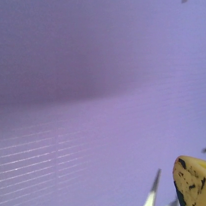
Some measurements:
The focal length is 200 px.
Q: How far forward of the tool tip is the paper box at (88, 85), along the tool axis, in inches?
A: approx. 2.3 in
Q: How far left or right should I steer the arm to line up with the paper box at (88, 85), in inches?
A: 0.2 in right
